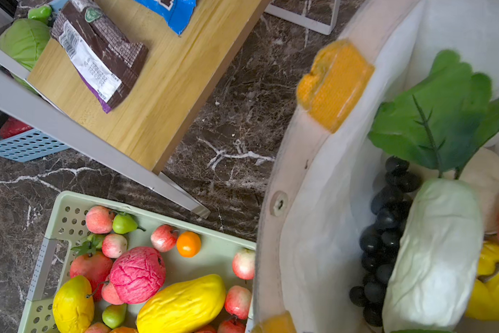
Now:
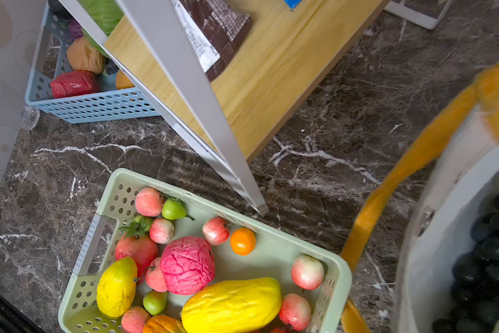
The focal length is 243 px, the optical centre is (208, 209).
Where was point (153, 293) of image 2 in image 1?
[111, 307]
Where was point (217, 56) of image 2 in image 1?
[119, 82]
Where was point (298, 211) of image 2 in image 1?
[236, 209]
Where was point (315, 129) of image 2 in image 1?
[243, 132]
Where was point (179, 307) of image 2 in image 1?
[135, 316]
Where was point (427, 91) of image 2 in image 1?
hidden
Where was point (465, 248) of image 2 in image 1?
[368, 222]
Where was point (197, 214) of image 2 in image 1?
[147, 225]
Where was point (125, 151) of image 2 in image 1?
[76, 173]
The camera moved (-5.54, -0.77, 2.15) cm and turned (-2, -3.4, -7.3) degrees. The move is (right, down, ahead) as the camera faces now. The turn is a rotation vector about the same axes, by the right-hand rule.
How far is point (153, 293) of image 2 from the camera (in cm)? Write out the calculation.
In image 1: (111, 307)
Lens distortion: small, but non-square pixels can throw off triangulation
Depth by eye ≈ 33.3 cm
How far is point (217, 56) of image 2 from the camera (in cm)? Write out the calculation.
In image 1: (119, 82)
Lens distortion: small, but non-square pixels can throw off triangulation
Depth by eye ≈ 18.1 cm
